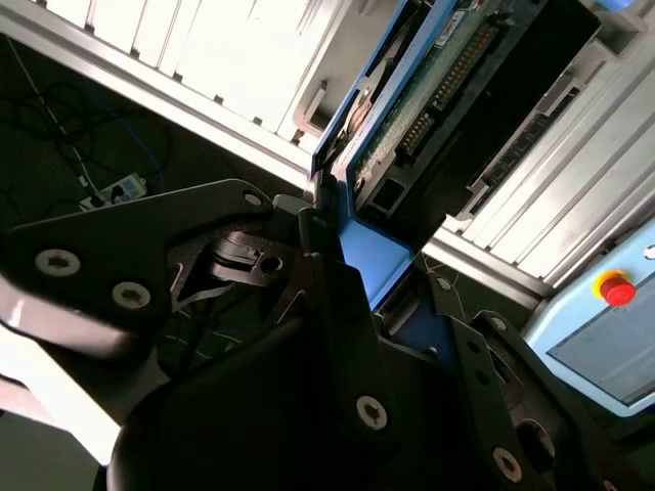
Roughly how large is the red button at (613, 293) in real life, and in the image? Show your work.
Actual size ≈ 2.8 cm
Endpoints: (606, 301), (627, 280)
Size in pixels = √((627 - 606)² + (301 - 280)²) = 30 px
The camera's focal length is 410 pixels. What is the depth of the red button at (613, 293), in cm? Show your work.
Distance = focal length · actual size / size in pixels = 410 · 2.8 / 30 = 38.3 cm
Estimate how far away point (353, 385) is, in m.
0.07
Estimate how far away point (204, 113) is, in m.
0.38
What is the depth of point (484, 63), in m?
0.11
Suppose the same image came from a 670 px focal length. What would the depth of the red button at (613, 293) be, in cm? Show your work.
Distance = focal length · actual size / size in pixels = 670 · 2.8 / 30 = 62.5 cm
